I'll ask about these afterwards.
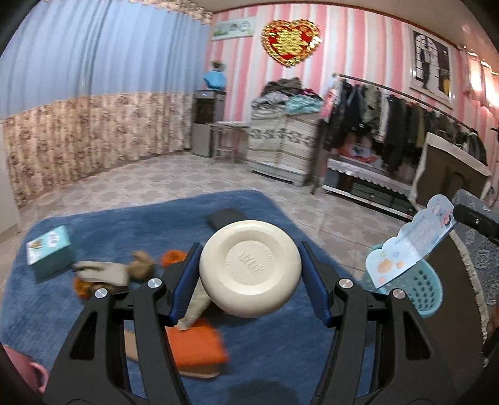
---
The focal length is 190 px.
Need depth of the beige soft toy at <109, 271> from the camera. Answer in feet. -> 0.7 ft
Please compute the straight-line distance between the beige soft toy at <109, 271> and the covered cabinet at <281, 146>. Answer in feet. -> 6.7 ft
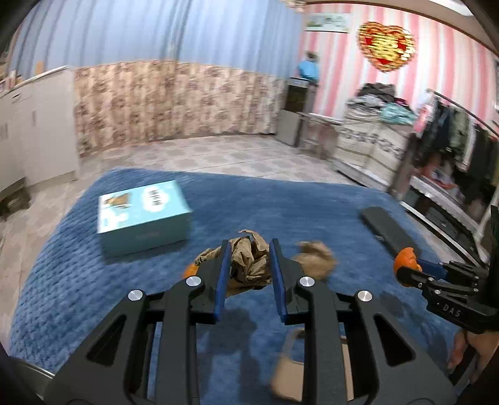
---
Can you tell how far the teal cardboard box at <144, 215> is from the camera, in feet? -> 0.6 ft
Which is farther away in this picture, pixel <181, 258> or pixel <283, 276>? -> pixel <181, 258>
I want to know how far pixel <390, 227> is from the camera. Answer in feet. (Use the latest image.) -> 1.0 ft
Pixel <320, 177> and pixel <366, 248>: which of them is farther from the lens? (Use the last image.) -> pixel <320, 177>
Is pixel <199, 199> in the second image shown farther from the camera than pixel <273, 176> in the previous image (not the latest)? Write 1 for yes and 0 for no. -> 0
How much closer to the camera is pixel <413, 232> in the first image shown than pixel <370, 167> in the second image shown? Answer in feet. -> 5.0 ft
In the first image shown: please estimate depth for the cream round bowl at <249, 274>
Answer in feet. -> 0.3 ft
